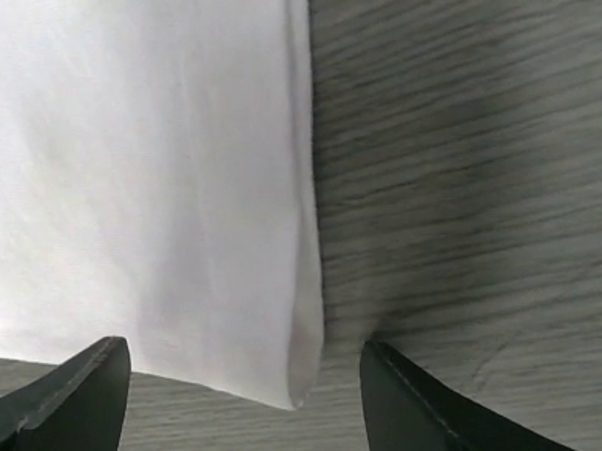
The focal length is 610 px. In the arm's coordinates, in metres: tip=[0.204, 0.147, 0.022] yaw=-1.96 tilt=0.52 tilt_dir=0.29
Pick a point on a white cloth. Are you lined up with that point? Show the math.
White cloth: pixel (36, 121)
Where the gripper would land: (256, 332)
Offset right in the image ≈ -0.059 m
Offset up in the image ≈ 0.051 m
Image right, in the arm's axes = (cos(yaw), sin(yaw)) = (cos(-1.96), sin(-1.96)) = (-0.379, -0.925)
Image up, in the arm's axes = (-sin(yaw), cos(yaw)) = (0.925, -0.379)
Move = offset right × image right + offset up × image up = -0.059 × (-0.379, -0.925) + 0.051 × (0.925, -0.379) = (0.070, 0.035) m
Goal = tip + move = (0.204, 0.147) + (0.070, 0.035) = (0.274, 0.182) m
Length of the move = √(0.070² + 0.035²) = 0.078 m
Lined up (within 0.02 m)? 0.078 ≥ 0.02, so no
